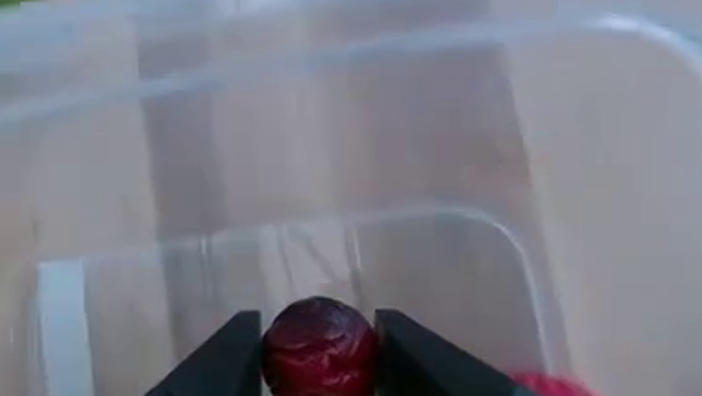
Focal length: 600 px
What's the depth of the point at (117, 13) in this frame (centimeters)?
The depth is 14.7 cm.

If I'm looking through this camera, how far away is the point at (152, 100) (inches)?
It's roughly 5.8 in from the lens.

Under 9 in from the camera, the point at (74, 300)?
Yep.

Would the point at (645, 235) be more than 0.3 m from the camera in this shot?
Nope.

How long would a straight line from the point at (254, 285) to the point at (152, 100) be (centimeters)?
roughly 5.3 cm

